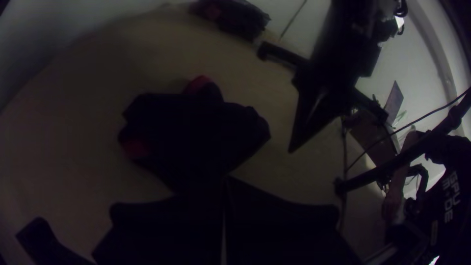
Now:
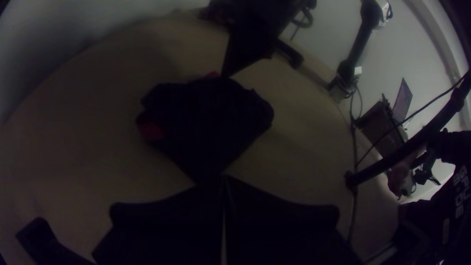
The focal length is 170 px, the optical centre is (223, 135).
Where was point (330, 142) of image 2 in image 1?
[321, 149]
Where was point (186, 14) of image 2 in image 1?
[174, 10]
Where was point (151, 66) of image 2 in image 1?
[134, 70]
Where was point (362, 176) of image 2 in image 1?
[352, 185]
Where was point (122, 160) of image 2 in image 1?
[107, 179]
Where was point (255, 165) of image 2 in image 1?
[244, 179]
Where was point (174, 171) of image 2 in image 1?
[161, 189]
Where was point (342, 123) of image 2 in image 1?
[333, 127]
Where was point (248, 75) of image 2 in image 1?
[238, 79]
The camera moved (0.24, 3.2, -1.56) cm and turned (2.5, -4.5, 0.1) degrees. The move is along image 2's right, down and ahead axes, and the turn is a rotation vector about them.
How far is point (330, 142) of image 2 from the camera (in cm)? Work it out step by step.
In image 1: (321, 149)
Lens distortion: too large to triangulate
Depth by eye: about 35.6 cm
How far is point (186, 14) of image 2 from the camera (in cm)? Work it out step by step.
In image 1: (174, 10)
Lens distortion: too large to triangulate
Depth by eye: about 53.5 cm
